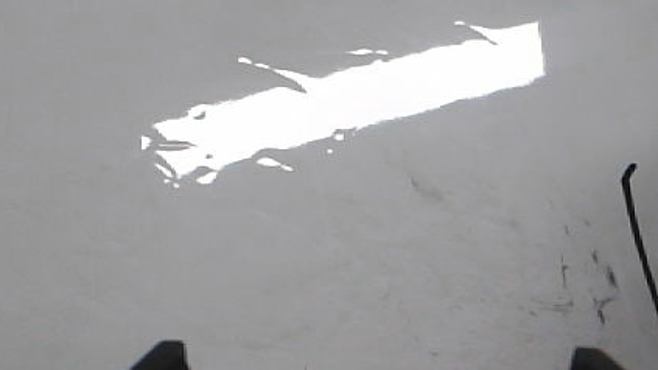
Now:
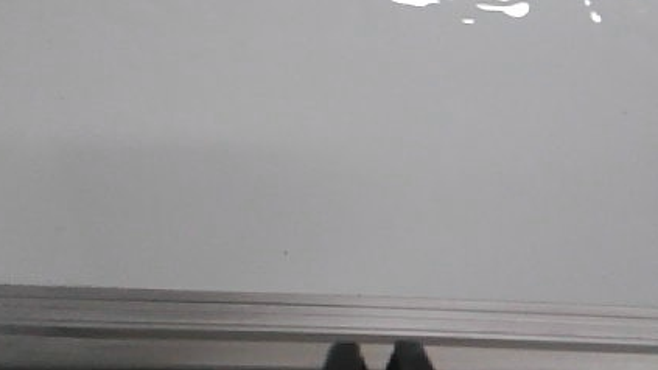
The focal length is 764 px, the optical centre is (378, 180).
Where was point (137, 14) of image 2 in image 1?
out of view
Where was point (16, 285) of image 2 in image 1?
out of view
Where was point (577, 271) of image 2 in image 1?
out of view
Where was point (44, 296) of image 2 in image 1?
out of view
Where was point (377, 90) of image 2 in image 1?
out of view
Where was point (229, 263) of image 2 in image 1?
out of view
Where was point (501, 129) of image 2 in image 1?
out of view
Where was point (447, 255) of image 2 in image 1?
out of view
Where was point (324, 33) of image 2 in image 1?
out of view
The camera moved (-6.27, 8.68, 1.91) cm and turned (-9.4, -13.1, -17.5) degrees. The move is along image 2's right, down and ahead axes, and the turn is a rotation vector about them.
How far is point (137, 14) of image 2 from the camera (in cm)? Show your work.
Match in image 1: out of view, so can't triangulate
Estimated depth: about 18.8 cm
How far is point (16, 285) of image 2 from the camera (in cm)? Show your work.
Match in image 1: out of view, so can't triangulate
Estimated depth: about 17.6 cm
